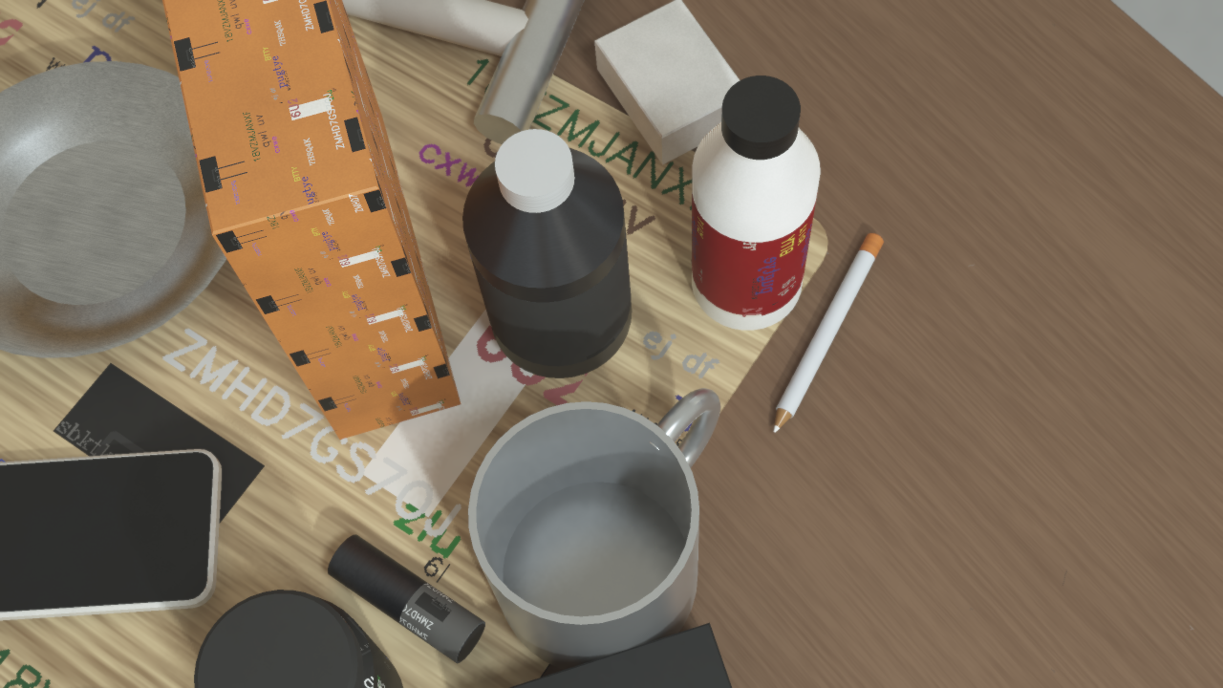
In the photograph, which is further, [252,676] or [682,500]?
[682,500]

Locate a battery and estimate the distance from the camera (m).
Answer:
[406, 598], 0.639 m

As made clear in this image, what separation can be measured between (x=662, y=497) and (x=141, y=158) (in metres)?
0.317

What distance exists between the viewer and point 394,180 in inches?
26.29

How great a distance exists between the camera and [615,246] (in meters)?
0.616

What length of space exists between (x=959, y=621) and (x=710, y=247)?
0.193 metres

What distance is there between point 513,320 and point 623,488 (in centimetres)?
9.1

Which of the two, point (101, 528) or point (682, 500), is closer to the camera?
point (682, 500)

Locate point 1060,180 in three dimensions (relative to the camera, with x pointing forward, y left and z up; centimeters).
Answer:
(73.0, -21.7, 7.9)

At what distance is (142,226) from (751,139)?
32.7 centimetres

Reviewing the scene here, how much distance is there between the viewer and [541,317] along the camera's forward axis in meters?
0.636

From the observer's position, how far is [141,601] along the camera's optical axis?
656 mm

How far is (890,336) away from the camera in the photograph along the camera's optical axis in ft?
2.302

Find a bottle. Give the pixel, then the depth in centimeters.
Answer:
(753,206), 60.1 centimeters

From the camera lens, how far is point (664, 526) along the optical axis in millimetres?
664

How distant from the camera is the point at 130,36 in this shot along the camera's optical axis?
78.5 centimetres

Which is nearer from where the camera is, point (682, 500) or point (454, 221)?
point (682, 500)

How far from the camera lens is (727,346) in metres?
0.701

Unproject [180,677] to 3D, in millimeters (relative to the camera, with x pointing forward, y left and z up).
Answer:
(651, 186, -144)
